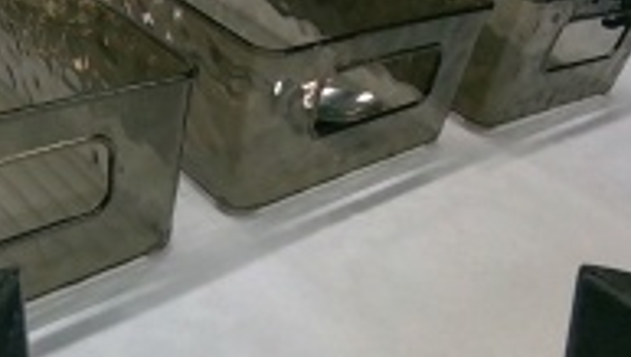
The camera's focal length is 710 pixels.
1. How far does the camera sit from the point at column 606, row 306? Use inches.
3.5
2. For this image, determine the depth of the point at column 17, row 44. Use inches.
12.8
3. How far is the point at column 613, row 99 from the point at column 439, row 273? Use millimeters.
259
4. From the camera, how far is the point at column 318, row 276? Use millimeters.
283
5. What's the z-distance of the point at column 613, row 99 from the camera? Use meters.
0.499
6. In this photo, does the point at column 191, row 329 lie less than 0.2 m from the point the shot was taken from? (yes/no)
no
